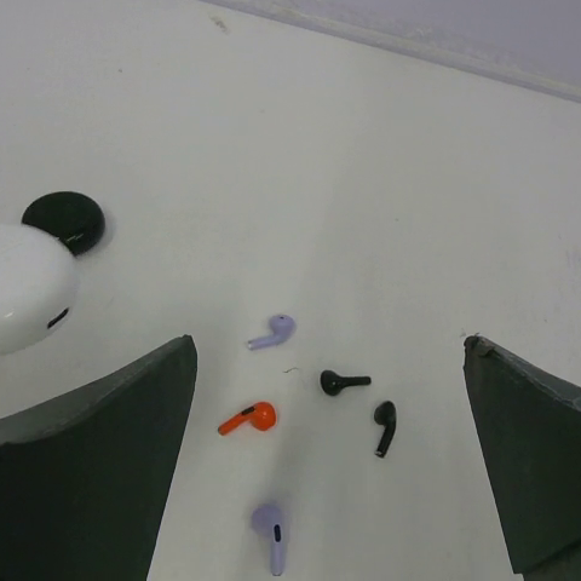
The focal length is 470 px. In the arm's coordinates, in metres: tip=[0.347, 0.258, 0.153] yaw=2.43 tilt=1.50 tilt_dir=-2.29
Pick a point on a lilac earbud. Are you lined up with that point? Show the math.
Lilac earbud: pixel (282, 326)
Spot straight below the gripper: (290, 465)
Gap right in the picture ≈ -0.010 m
Gap up in the picture ≈ 0.081 m
Picture right, in the arm's axes = (cos(yaw), sin(yaw)) = (cos(2.43), sin(2.43)) = (-0.757, 0.653)
Picture up, in the arm's axes = (-sin(yaw), cos(yaw)) = (-0.653, -0.757)
Move = gap right × picture right + gap up × picture up = -0.010 × (-0.757, 0.653) + 0.081 × (-0.653, -0.757) = (-0.045, -0.068) m
New position = tip + move = (0.347, 0.258) + (-0.045, -0.068) = (0.302, 0.190) m
Length of the move = √((-0.045)² + (-0.068)²) = 0.082 m
Lined up (within 0.02 m)? 0.082 ≥ 0.02, so no
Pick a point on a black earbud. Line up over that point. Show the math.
Black earbud: pixel (333, 384)
Spot straight below the gripper: (290, 465)
Gap right in the picture ≈ 0.023 m
Gap up in the picture ≈ 0.046 m
Picture right, in the arm's axes = (cos(yaw), sin(yaw)) = (cos(2.43), sin(2.43)) = (-0.757, 0.653)
Picture up, in the arm's axes = (-sin(yaw), cos(yaw)) = (-0.653, -0.757)
Move = gap right × picture right + gap up × picture up = 0.023 × (-0.757, 0.653) + 0.046 × (-0.653, -0.757) = (-0.047, -0.020) m
New position = tip + move = (0.347, 0.258) + (-0.047, -0.020) = (0.300, 0.238) m
Length of the move = √((-0.047)² + (-0.020)²) = 0.051 m
Already lined up (within 0.02 m)? 0.051 ≥ 0.02, so no
